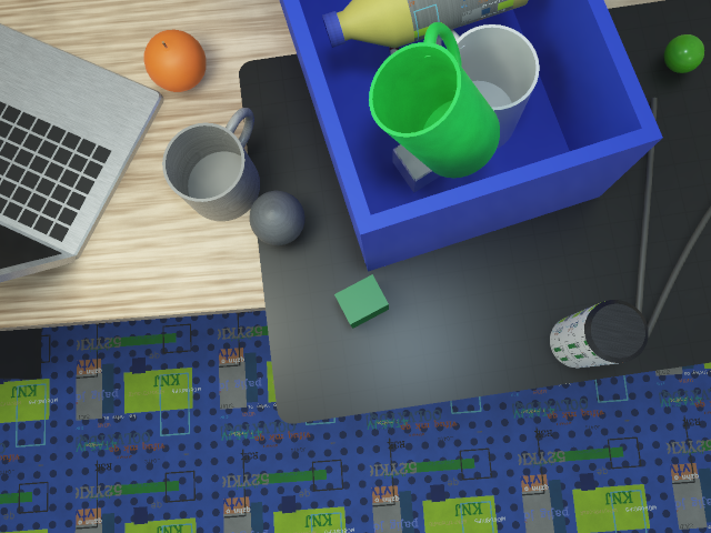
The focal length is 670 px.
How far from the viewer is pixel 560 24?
0.63m

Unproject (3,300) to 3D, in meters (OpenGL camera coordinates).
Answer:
(-0.373, -0.036, -0.721)

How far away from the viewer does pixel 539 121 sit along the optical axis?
0.72m

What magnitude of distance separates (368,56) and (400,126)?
20.5 centimetres

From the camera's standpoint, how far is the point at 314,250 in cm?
71.1

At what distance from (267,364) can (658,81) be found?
42.10 inches

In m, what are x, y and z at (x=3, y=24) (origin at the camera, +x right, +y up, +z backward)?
(-0.398, 0.274, -0.769)

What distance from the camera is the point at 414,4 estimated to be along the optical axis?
592 mm

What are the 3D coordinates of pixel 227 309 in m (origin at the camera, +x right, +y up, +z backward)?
(-0.135, -0.045, -0.707)

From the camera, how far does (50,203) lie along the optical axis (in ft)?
2.38

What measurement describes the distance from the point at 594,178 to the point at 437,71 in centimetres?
17.9

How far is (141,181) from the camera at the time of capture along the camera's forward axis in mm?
737

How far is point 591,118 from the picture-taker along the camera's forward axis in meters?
0.63

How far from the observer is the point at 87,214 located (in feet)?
2.37

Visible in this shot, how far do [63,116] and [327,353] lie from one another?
391 mm

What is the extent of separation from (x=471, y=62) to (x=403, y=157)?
12.2cm

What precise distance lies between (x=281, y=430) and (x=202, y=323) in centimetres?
30.8

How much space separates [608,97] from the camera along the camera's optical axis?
58.3cm
